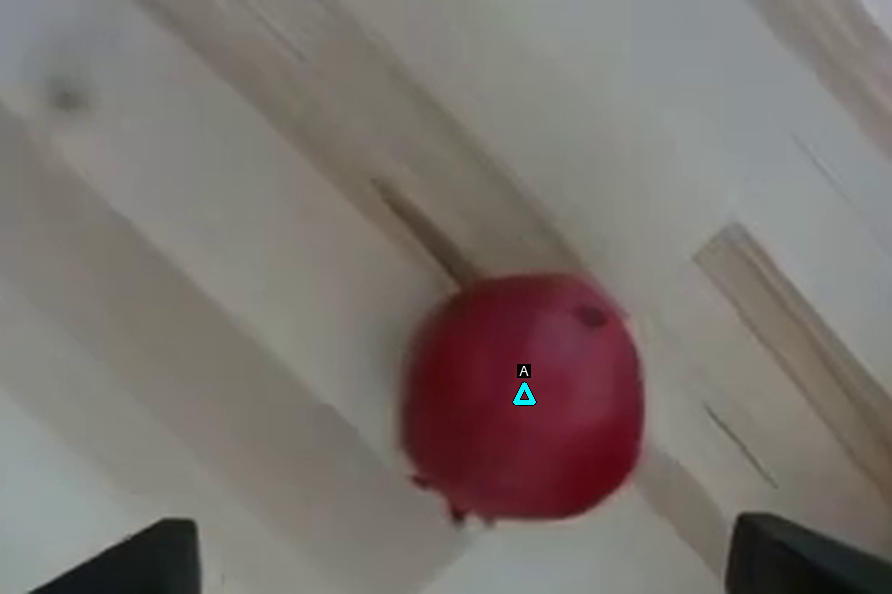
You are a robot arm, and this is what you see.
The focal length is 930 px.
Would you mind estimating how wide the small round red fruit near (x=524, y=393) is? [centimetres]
I'd estimate 4.5 centimeters.
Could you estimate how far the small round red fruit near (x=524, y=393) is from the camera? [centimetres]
It's about 16.5 centimeters away.
